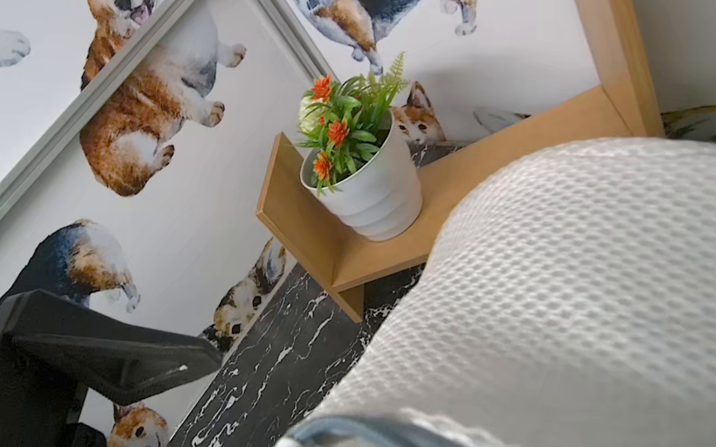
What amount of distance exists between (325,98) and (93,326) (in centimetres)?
34.1

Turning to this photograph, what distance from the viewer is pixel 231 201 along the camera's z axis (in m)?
0.77

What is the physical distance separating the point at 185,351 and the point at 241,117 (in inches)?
24.68

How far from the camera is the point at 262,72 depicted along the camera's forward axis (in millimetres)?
770

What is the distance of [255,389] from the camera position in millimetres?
656

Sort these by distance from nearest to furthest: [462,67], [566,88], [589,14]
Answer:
[589,14], [566,88], [462,67]

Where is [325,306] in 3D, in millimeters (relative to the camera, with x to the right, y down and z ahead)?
(-56, 119, 689)

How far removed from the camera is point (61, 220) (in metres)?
0.60

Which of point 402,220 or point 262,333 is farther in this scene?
point 262,333

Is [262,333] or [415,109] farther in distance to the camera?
[415,109]

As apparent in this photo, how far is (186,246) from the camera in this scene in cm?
72.7

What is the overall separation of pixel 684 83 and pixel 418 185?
10.68 inches

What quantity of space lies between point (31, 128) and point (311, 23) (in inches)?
18.08

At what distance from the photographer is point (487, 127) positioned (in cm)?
72.6

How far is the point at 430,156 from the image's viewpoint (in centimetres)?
76.5

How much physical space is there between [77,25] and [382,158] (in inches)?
18.37

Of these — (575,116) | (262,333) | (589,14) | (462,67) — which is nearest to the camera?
(589,14)

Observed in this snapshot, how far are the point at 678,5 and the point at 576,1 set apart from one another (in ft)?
0.26

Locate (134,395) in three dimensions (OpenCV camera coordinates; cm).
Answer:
(-10.6, 7.6, 19.7)

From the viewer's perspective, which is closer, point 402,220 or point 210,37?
point 402,220

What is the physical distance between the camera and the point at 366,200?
520 millimetres

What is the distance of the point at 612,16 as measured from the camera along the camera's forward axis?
361 millimetres

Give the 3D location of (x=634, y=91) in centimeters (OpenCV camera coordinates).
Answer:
(21.3, -9.7, 40.1)
